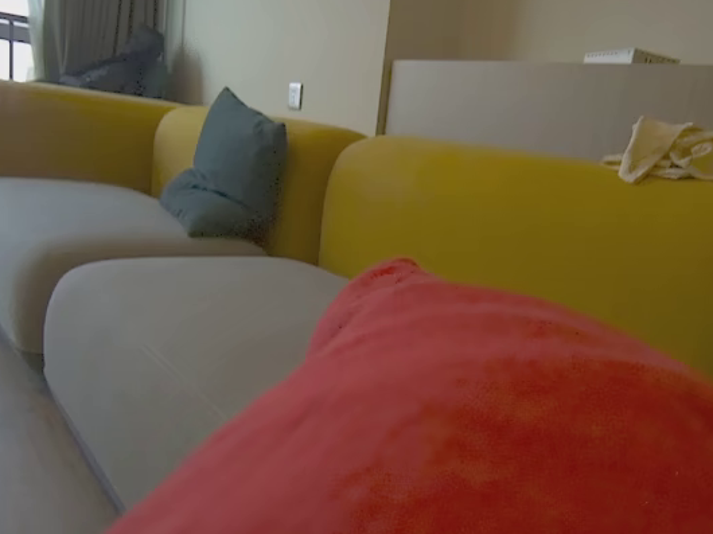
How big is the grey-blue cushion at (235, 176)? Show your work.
Physical size ≈ 32.5 cm
Opposite edges: (200, 236), (269, 119)
Apparent size = sqrt((269 - 200)^2 + (236 - 119)^2) = 136 px
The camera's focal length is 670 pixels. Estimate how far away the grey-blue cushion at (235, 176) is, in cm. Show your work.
Distance = focal length * physical size / apparent size = 670 * 32.5 / 136 = 160.1 cm
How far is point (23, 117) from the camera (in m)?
2.19
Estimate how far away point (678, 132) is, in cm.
102.1
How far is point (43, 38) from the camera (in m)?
2.87
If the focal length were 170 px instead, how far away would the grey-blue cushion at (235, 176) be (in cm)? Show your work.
Distance = focal length * physical size / apparent size = 170 * 32.5 / 136 = 40.6 cm
